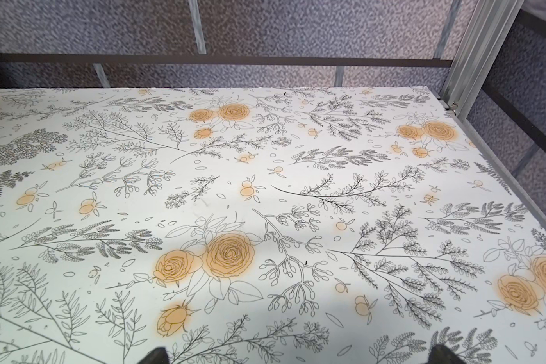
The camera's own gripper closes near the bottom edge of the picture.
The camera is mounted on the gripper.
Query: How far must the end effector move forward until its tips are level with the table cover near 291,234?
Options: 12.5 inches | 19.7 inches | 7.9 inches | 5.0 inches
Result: 5.0 inches
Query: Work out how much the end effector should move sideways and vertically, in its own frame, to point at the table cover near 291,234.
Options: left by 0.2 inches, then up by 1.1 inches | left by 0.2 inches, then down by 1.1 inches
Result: left by 0.2 inches, then down by 1.1 inches
